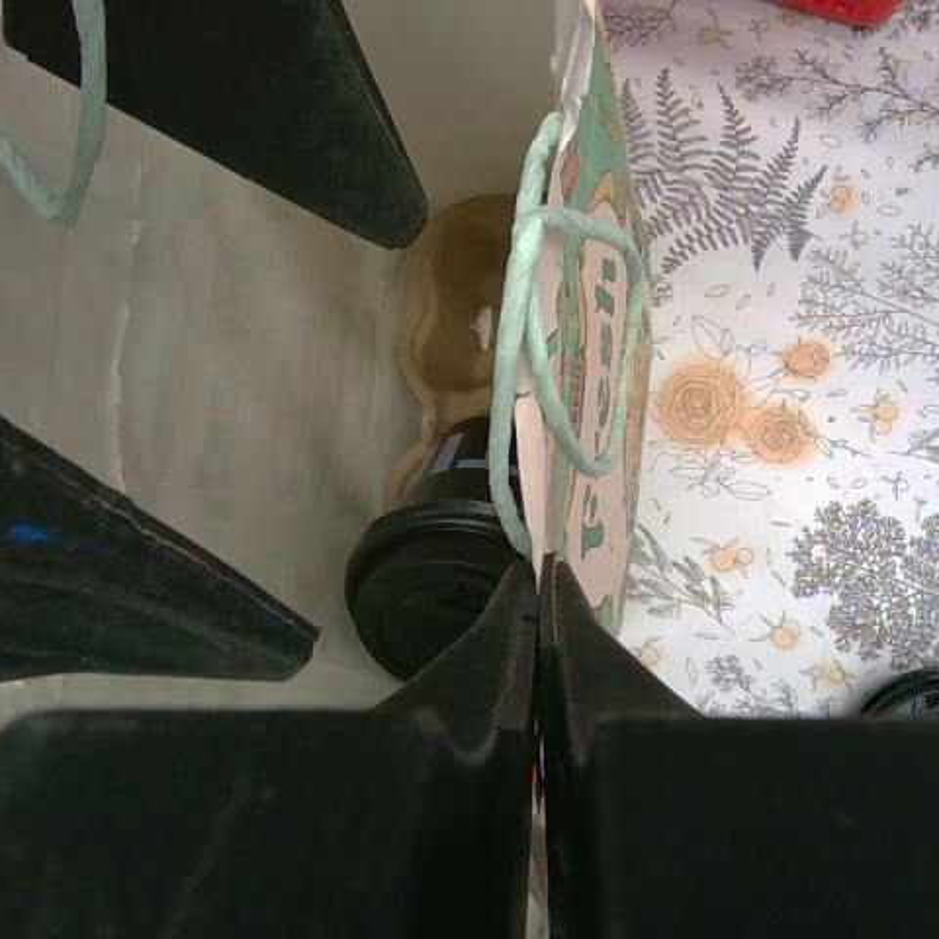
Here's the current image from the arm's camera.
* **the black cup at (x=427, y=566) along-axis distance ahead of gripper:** 6.0 cm
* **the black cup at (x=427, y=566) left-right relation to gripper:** Left
